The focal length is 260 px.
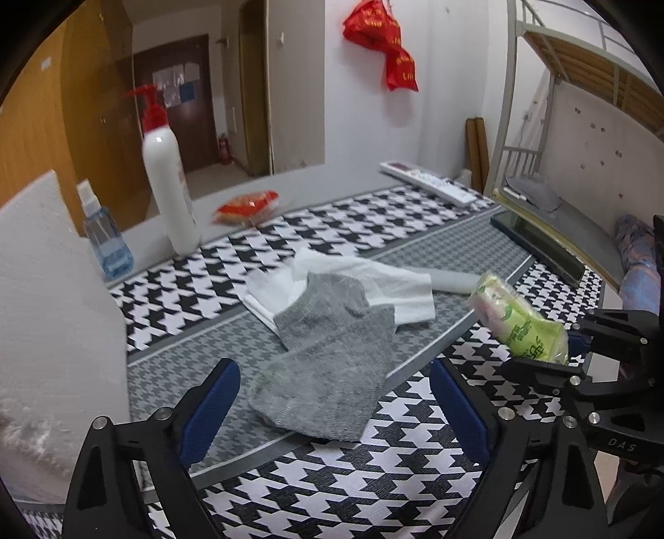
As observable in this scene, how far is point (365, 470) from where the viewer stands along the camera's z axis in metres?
0.12

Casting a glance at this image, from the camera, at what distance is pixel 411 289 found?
191 mm

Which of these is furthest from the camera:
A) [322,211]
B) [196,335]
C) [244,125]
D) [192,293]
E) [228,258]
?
[244,125]

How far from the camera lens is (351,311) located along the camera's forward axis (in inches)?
6.88

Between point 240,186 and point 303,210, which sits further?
point 240,186

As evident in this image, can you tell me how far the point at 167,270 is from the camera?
239 mm

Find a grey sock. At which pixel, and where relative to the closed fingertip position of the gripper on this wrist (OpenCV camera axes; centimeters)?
[327, 373], offset (-0.3, 1.3, 0.9)

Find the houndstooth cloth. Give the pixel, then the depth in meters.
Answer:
(353,476), 0.114 meters

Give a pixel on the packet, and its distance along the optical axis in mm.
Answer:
(518, 319), 120 mm

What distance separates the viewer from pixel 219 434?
128 mm

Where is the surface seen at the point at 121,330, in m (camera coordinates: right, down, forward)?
(-0.188, 0.037, 0.166)

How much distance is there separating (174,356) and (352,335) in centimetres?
13.8

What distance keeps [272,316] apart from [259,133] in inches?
105.89

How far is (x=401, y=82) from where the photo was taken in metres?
1.03

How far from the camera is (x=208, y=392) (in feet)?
0.26

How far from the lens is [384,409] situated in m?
0.14

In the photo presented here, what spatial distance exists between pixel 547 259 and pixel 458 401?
11.70 inches

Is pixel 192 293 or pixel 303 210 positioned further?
pixel 303 210

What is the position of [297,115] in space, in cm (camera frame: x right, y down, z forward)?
(-22.1, -104.1, 126.5)

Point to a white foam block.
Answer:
[53,290]

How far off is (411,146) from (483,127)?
2.925 feet
